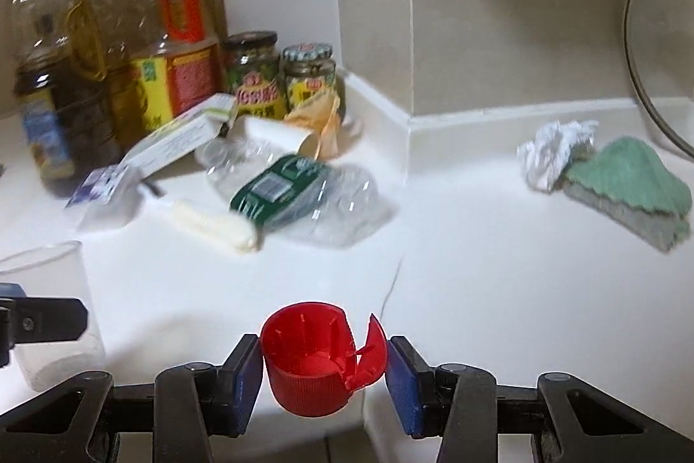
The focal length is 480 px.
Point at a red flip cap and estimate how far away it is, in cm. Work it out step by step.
Position in the image: (341, 371)
Edge pixels: (314, 302), (339, 409)
Span in the image = √((339 − 314)² + (409 − 302)²) = 110 px
Physical span ≈ 3.3 cm
Distance = focal length × physical span / span in the image = 480 × 3.3 / 110 = 14.4 cm
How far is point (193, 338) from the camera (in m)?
0.290
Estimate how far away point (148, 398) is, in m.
0.086
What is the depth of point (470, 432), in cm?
7.0
